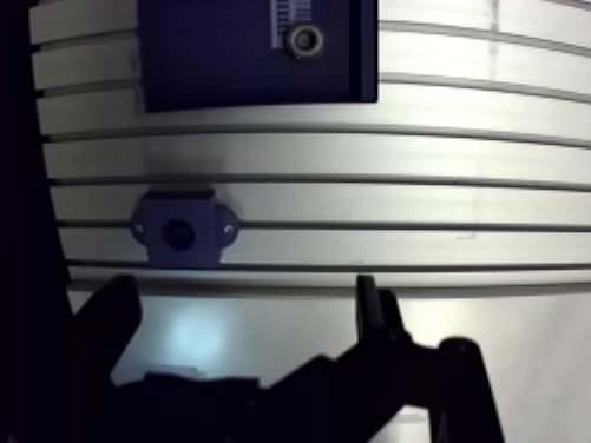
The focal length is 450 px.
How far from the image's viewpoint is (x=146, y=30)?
14.41 inches

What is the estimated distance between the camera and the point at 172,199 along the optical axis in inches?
16.95

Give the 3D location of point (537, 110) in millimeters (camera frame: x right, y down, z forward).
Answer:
(242, -115, 399)

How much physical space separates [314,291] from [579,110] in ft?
1.15

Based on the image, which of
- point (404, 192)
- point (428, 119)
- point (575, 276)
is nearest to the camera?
point (428, 119)

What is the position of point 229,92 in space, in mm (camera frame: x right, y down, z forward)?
(-62, -120, 406)

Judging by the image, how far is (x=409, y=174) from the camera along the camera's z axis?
43.4 centimetres

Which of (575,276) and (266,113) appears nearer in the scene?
(266,113)

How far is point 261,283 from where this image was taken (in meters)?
0.49

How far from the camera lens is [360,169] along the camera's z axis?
17.13 inches

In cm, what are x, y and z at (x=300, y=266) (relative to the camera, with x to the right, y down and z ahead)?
(0.5, 4.9, 48.5)

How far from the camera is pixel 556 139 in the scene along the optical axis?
16.37 inches

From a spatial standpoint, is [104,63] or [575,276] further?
[575,276]

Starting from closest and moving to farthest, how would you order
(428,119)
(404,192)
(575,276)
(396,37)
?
(396,37), (428,119), (404,192), (575,276)

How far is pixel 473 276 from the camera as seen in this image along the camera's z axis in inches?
18.77

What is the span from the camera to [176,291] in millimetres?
493

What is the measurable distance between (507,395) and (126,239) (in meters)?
0.53

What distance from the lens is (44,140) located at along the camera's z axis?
1.435ft

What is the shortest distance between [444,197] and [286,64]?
0.20 m

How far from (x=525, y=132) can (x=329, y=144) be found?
0.658 feet

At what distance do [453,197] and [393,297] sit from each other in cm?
32.3

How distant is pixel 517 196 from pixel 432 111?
0.13 m
